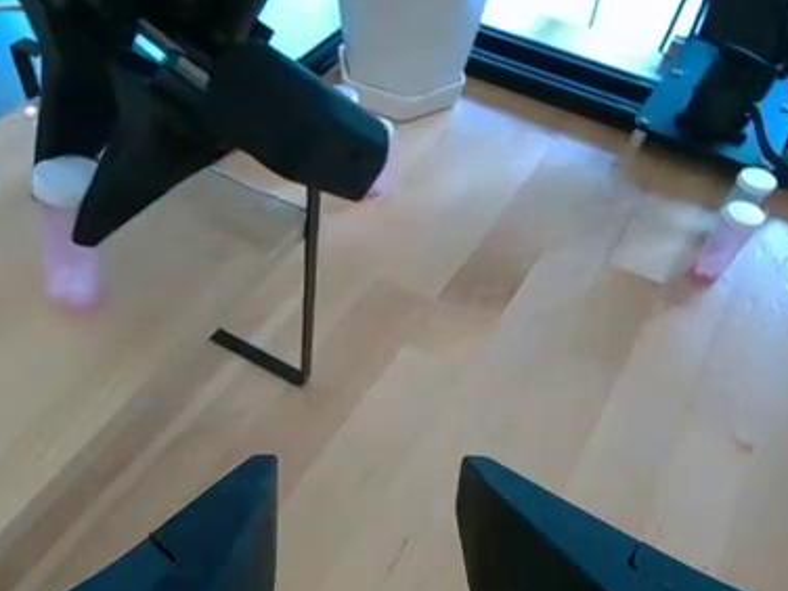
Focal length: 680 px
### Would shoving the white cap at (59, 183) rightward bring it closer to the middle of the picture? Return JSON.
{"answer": "yes"}

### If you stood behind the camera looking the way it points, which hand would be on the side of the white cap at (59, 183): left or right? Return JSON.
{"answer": "left"}

